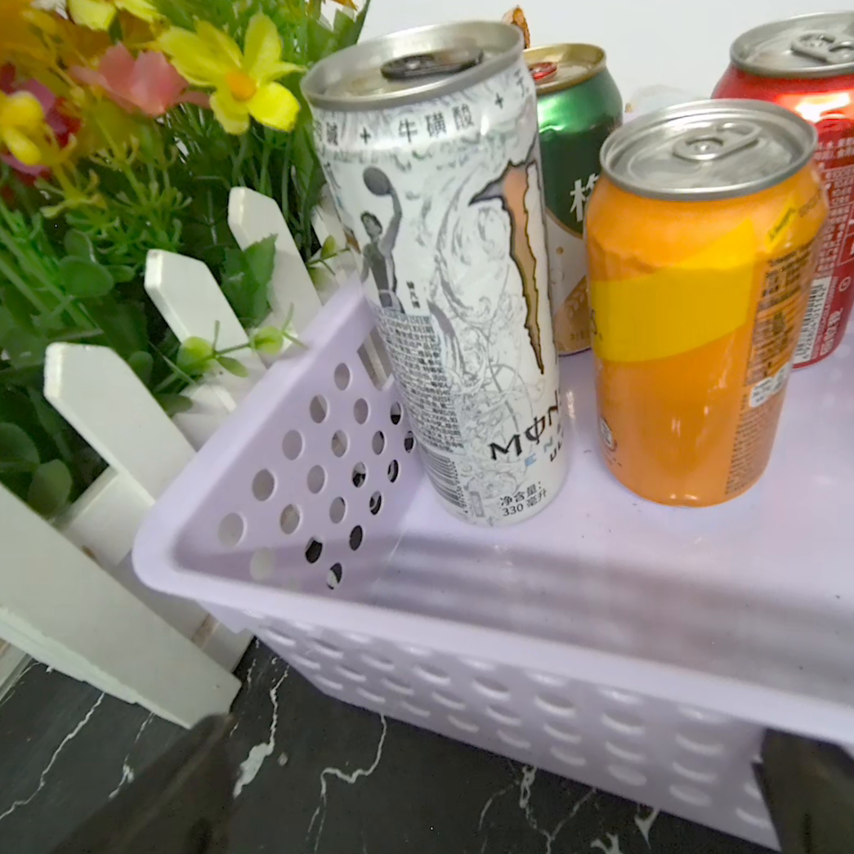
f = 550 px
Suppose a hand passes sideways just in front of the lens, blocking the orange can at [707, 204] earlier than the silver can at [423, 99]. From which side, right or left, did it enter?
right

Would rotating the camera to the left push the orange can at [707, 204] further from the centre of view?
yes

